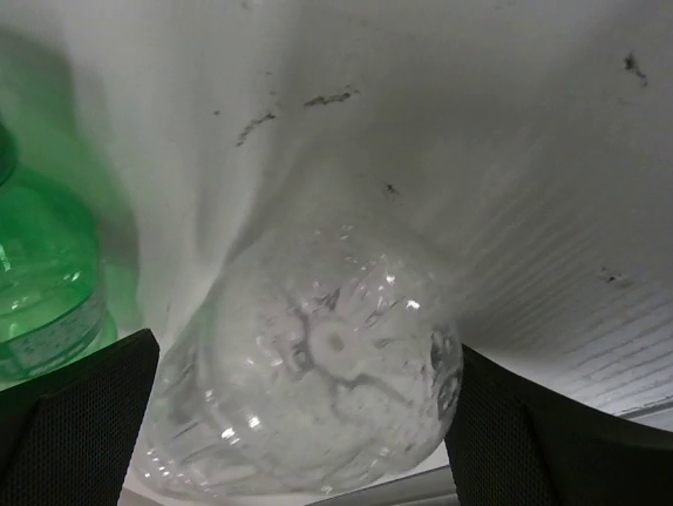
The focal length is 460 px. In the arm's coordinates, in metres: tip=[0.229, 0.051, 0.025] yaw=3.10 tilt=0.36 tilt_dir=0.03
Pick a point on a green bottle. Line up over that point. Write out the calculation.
Green bottle: pixel (21, 299)
Where the gripper would land: (310, 303)
Offset right in the picture ≈ -0.073 m
Offset up in the picture ≈ 0.021 m
Picture right, in the arm's axes = (cos(yaw), sin(yaw)) = (cos(3.10), sin(3.10)) = (-0.999, 0.042)
Picture up, in the arm's axes = (-sin(yaw), cos(yaw)) = (-0.042, -0.999)
Move = offset right · picture right + offset up · picture up = -0.073 · (-0.999, 0.042) + 0.021 · (-0.042, -0.999) = (0.072, -0.024) m
New position = tip + move = (0.229, 0.051) + (0.072, -0.024) = (0.301, 0.027) m
Distance to move = √(0.072² + (-0.024)²) = 0.076 m
Lined up already (within 0.02 m)? 0.076 ≥ 0.02, so no
